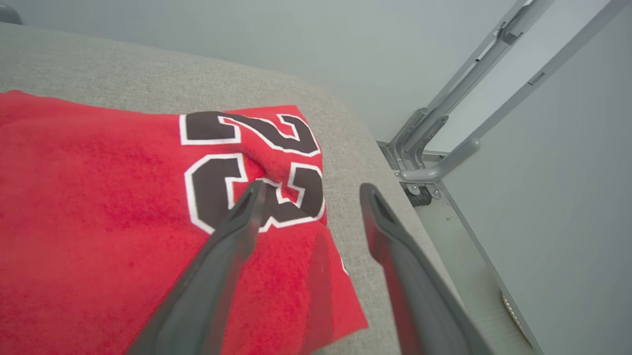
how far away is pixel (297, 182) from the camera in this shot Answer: Approx. 5.3in
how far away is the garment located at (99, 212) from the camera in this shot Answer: Approx. 3.6in
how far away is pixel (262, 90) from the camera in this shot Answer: Approx. 10.3in
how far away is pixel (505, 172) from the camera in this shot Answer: Approx. 23.6in
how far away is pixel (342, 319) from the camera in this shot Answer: Approx. 4.8in
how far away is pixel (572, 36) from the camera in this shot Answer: Approx. 20.7in
